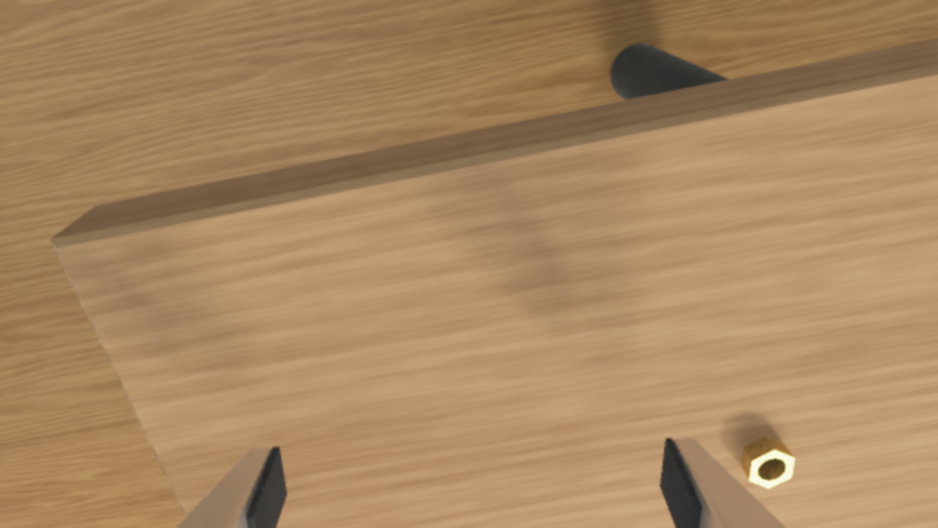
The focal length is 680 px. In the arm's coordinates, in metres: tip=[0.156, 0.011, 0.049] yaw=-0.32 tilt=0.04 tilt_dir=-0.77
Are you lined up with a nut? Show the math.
Nut: pixel (770, 470)
Spot straight below the gripper: (469, 416)
Gap right in the image ≈ 0.093 m
Gap up in the image ≈ -0.023 m
Image right, in the arm's axes = (cos(yaw), sin(yaw)) = (cos(-0.32), sin(-0.32)) = (0.949, -0.315)
Image up, in the arm's axes = (-sin(yaw), cos(yaw)) = (0.315, 0.949)
Move = gap right × image right + gap up × image up = 0.093 × (0.949, -0.315) + (-0.023) × (0.315, 0.949) = (0.081, -0.051) m
Goal = tip + move = (0.156, 0.011) + (0.081, -0.051) = (0.237, -0.040) m
Distance to move = √(0.081² + (-0.051)²) = 0.096 m
Lined up (within 0.02 m)? 0.096 ≥ 0.02, so no
